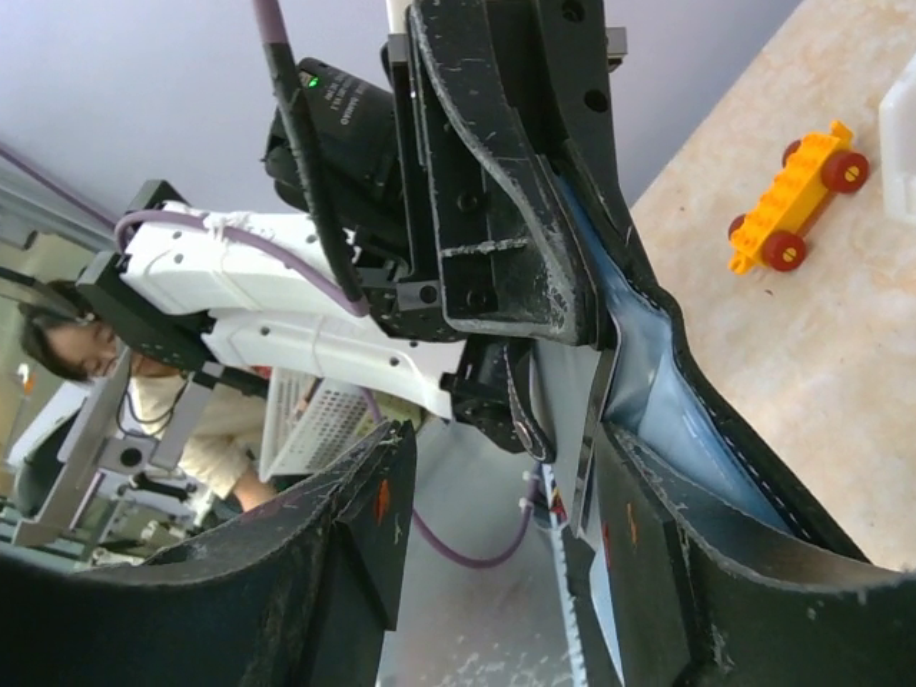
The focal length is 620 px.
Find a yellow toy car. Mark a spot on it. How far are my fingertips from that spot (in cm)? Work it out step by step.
Where the fingertips would meet: pixel (500, 433), depth ≈ 14.9 cm
Yellow toy car: pixel (789, 201), depth ≈ 42.4 cm
Forward = object depth - fingertip depth = 42.4 - 14.9 = 27.5 cm
Right of the fingertips ≈ 19.1 cm
Down from the fingertips ≈ -12.1 cm
Distance = √(forward² + right² + down²) = √(27.5² + 19.1² + (-12.1)²) = 35.6 cm
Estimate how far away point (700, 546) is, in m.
0.076
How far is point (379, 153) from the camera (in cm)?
26.4
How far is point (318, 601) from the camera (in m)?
0.078
